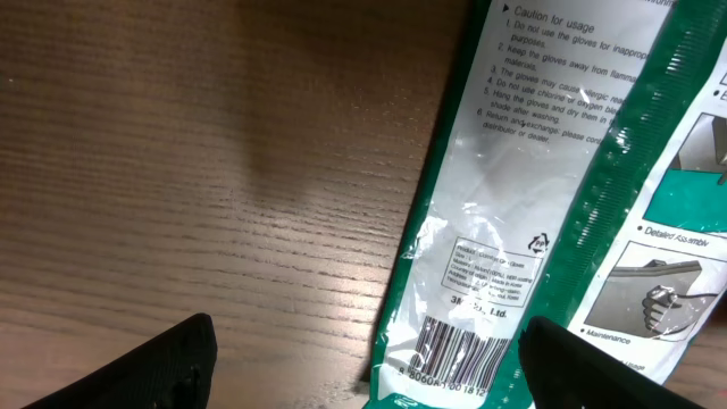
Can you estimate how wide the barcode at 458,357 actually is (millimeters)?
around 35mm
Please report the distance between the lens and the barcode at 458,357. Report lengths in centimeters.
around 15.2cm
